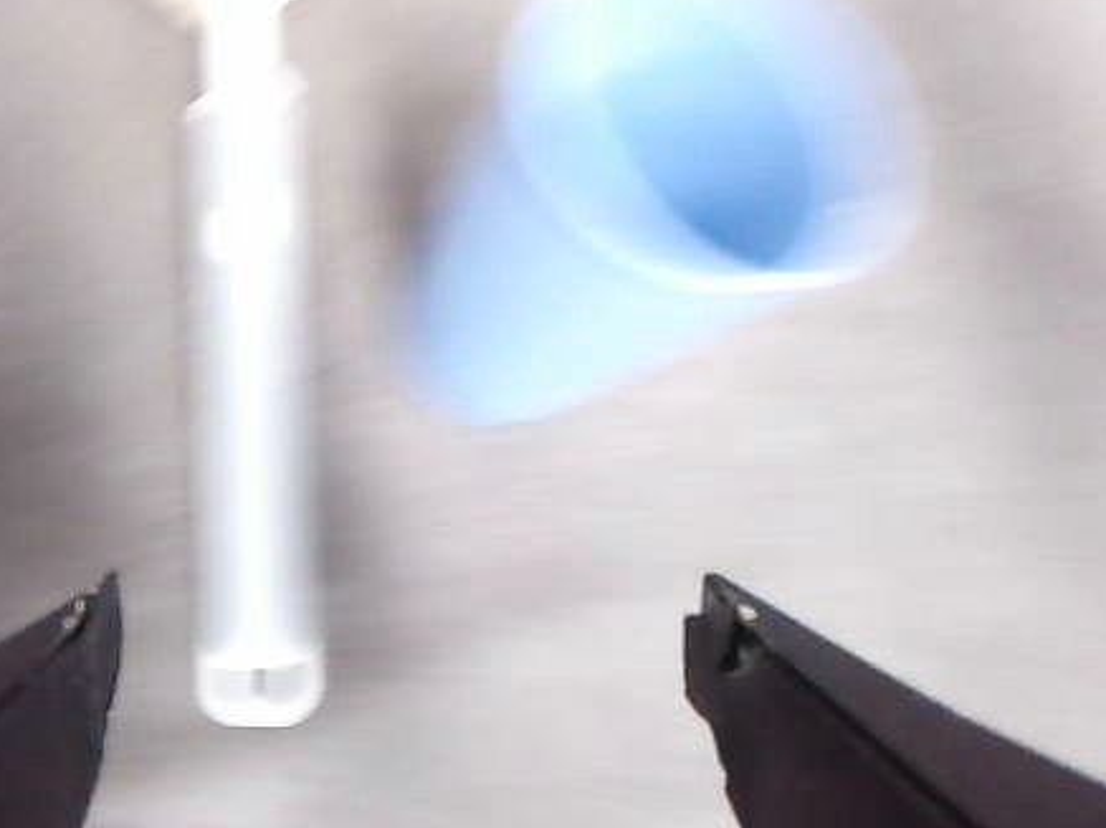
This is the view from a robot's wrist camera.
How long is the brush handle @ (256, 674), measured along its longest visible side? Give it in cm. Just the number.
18.1

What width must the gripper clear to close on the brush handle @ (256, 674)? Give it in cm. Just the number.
2.9

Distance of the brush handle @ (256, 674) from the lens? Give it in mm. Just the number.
274

